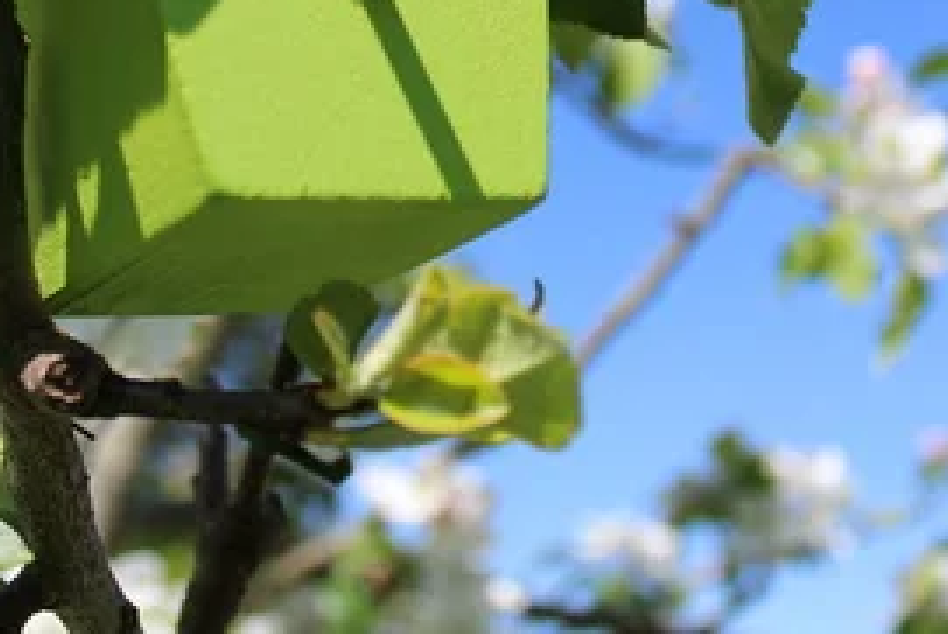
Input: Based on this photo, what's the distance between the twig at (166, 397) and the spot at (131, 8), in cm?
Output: Just about 5.2 cm.
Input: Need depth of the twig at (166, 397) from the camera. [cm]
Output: 31.2 cm from the camera.
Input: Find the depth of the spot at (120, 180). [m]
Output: About 0.343 m from the camera.
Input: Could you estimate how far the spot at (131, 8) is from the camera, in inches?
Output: That's 13.6 in.
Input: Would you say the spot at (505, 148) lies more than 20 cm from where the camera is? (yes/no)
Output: yes
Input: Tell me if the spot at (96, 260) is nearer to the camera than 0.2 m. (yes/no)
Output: no
